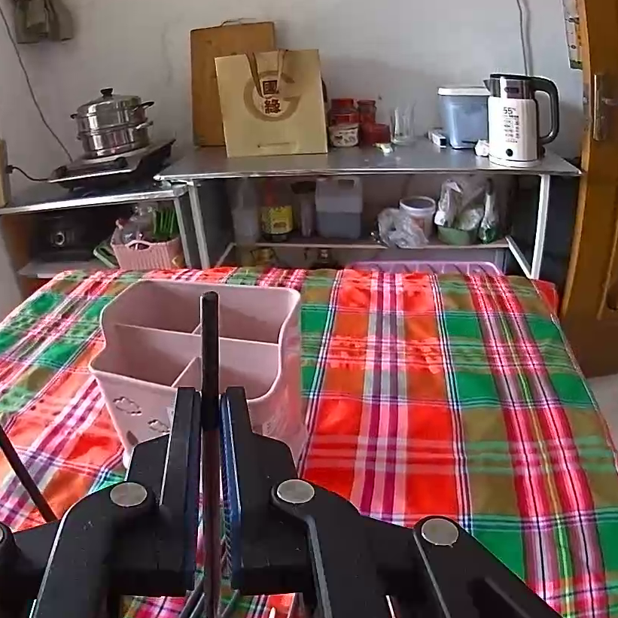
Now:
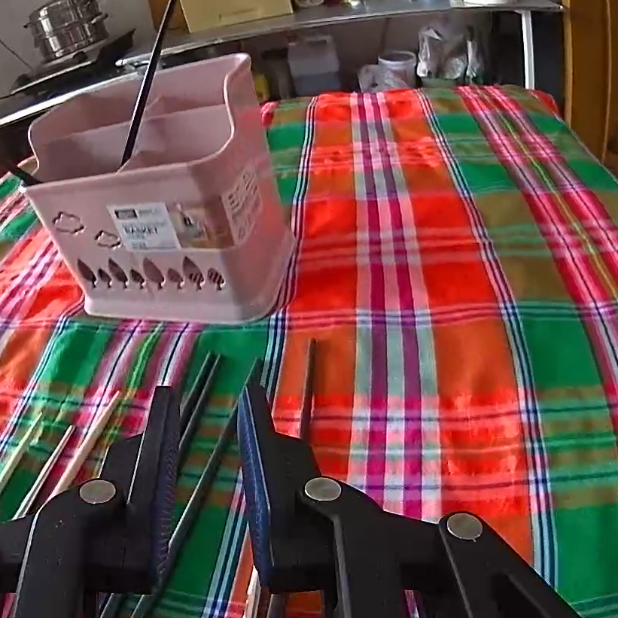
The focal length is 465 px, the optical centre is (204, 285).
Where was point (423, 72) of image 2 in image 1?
[440, 221]
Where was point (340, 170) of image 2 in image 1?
[353, 366]
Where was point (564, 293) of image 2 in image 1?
[514, 508]
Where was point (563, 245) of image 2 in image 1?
[525, 463]
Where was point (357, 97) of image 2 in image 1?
[377, 278]
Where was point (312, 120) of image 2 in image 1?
[335, 303]
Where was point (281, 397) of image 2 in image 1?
hidden
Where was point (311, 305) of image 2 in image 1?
hidden
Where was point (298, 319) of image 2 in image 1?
hidden
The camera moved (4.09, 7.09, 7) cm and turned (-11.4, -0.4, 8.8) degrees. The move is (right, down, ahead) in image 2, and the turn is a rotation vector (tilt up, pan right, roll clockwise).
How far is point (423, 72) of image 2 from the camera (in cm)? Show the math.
In image 1: (440, 221)
Lens distortion: too large to triangulate
Estimated depth ≈ 123.4 cm
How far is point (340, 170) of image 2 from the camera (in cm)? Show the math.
In image 1: (353, 366)
Lens distortion: too large to triangulate
Estimated depth ≈ 39.8 cm
